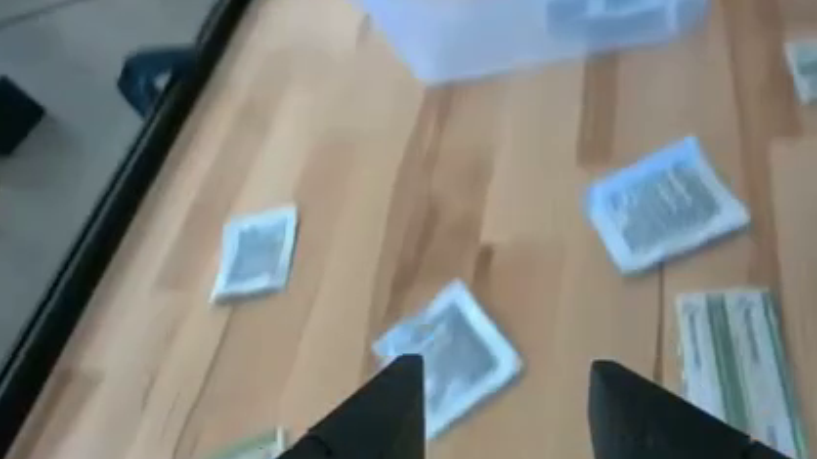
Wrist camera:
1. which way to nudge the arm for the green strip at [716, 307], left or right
right
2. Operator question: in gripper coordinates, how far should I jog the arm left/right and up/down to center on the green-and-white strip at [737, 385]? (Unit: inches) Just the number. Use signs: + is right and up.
[3.6, -2.3]
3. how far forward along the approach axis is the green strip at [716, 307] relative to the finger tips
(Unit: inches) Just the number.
5.1
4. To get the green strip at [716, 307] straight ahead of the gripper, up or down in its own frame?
down
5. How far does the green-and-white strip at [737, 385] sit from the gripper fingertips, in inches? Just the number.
5.9
